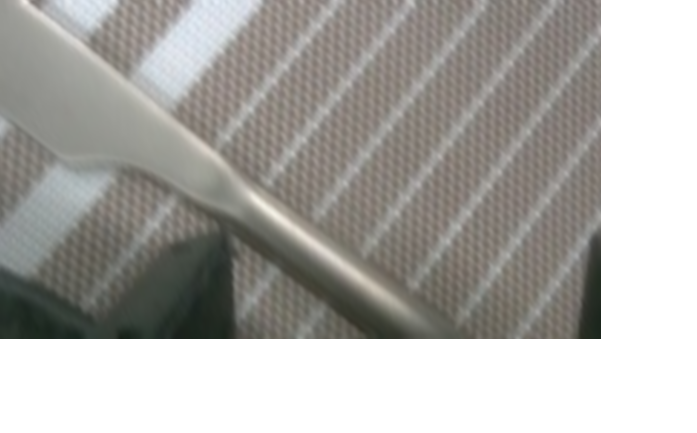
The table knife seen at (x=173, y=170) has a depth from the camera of 13.0 centimeters.
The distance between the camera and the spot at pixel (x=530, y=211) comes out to 13.6 centimeters.
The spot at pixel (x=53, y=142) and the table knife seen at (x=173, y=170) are 2.5 centimeters apart.
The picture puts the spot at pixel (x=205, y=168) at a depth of 13.0 centimeters.
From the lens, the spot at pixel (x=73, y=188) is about 13.1 centimeters away.
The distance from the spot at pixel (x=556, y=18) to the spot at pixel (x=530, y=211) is 4.5 centimeters.
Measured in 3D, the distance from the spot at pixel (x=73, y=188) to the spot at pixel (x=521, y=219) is 9.6 centimeters.
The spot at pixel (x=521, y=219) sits 13.6 centimeters from the camera.
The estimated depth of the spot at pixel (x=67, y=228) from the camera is 13.0 centimeters.
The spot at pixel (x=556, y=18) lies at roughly 14.2 centimeters from the camera.
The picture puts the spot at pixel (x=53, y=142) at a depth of 13.2 centimeters.
